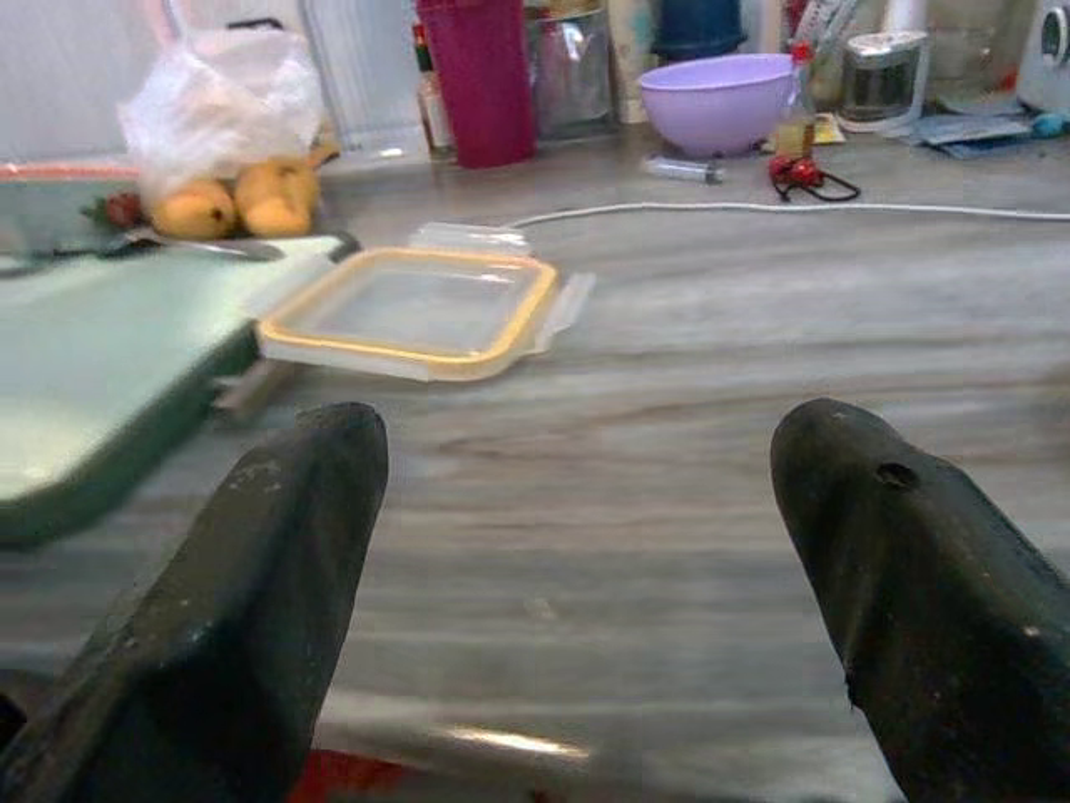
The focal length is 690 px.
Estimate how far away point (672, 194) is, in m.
0.485
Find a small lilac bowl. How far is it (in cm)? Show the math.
Pixel: (714, 107)
Endpoints: (651, 115), (789, 97)
Size in pixels = √((789 - 651)² + (115 - 97)²) = 139 px
Real size ≈ 10.3 cm
Distance = focal length × real size / size in pixels = 690 × 10.3 / 139 = 51.1 cm
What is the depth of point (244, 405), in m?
0.315
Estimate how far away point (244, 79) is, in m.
0.517
